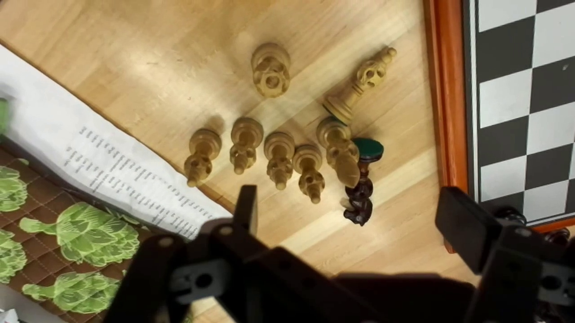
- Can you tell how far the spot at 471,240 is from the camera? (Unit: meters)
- 0.132 meters
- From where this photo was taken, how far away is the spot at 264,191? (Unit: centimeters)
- 31.4 centimeters
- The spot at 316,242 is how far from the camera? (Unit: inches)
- 13.6 inches
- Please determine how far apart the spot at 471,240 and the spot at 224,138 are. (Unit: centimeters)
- 20.8 centimeters
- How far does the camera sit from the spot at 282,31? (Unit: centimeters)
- 24.6 centimeters
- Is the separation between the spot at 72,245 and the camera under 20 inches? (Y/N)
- Y
